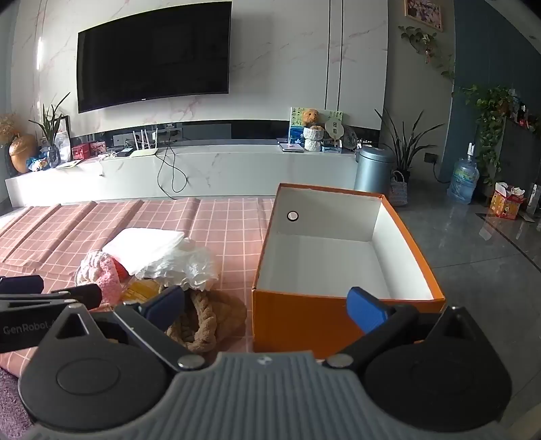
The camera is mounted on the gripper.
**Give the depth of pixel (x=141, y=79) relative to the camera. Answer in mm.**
Close to 1378 millimeters.

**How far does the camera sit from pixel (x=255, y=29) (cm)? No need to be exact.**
It's 137 centimeters away.

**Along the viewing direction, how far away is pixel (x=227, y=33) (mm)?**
1282 millimeters or so.

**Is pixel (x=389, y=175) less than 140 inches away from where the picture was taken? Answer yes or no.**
yes

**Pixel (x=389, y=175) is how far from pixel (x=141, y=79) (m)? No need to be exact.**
I'd say 1.82 meters.

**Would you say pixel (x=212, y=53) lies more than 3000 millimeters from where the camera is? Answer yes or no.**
no

